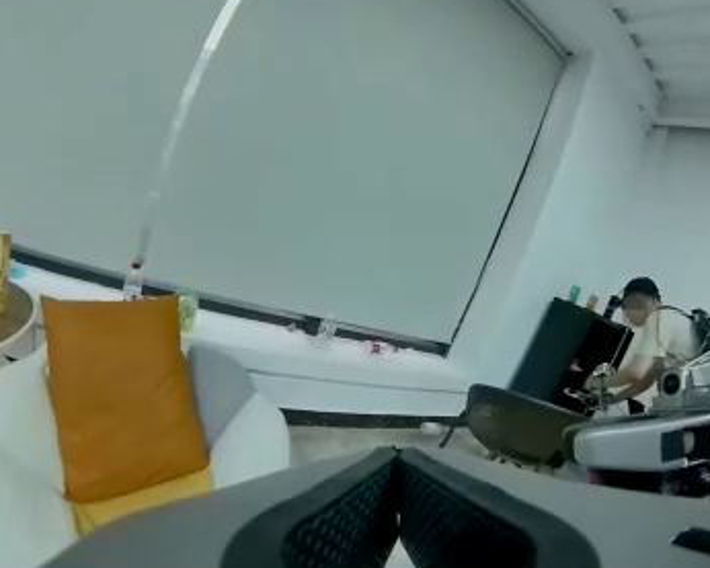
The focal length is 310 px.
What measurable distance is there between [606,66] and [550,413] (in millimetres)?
2071

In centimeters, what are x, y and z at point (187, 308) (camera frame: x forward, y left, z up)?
(110.9, 63.1, -8.8)

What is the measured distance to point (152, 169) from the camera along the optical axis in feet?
3.575

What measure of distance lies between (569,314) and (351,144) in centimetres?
155.3

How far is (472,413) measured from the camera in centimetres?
116.4

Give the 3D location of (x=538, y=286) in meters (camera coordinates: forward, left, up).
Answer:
(1.673, -1.104, -0.005)

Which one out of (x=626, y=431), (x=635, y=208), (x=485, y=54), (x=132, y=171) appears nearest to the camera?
(x=626, y=431)

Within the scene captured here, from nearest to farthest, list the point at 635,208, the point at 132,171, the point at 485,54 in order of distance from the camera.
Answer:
the point at 132,171, the point at 485,54, the point at 635,208

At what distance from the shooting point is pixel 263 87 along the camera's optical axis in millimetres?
1121

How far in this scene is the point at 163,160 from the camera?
1094 mm

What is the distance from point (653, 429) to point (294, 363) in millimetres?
1287

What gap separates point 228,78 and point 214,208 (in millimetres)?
517

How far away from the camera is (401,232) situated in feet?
4.985

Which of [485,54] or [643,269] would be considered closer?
[485,54]

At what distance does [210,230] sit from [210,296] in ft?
0.955

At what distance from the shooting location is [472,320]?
1.796 meters

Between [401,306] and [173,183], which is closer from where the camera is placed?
[173,183]

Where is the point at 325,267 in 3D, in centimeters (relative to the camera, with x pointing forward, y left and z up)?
(145.6, 14.1, 7.8)

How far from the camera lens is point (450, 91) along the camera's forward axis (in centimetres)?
135.2

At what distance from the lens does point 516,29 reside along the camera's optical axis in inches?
52.09

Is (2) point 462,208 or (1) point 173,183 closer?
(1) point 173,183

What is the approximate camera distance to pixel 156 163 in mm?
1089

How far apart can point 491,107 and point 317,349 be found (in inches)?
60.97
